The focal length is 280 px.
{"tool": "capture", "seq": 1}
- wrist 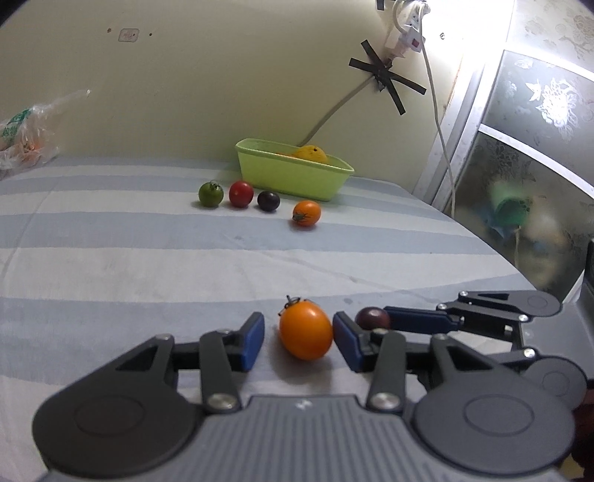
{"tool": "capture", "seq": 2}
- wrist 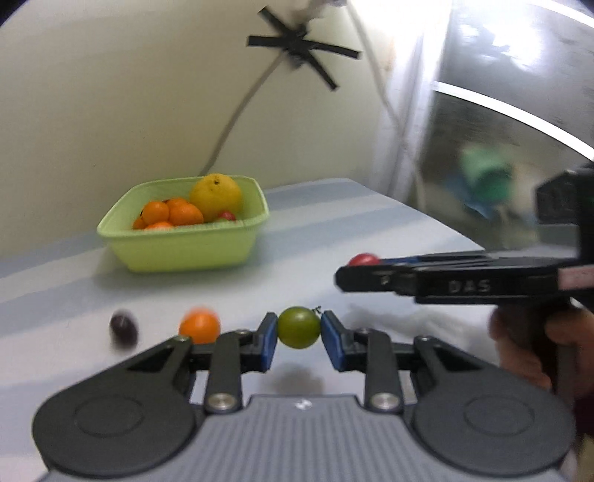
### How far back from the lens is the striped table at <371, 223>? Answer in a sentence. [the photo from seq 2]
The camera is 39.5 cm from the striped table at <371, 223>.

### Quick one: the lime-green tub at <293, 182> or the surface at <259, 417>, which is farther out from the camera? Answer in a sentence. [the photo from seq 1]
The farther one is the lime-green tub at <293, 182>.

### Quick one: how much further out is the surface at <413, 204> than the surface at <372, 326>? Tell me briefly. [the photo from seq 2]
Something like 39.2 cm.

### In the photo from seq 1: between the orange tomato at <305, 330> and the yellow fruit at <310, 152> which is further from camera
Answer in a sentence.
The yellow fruit is farther.

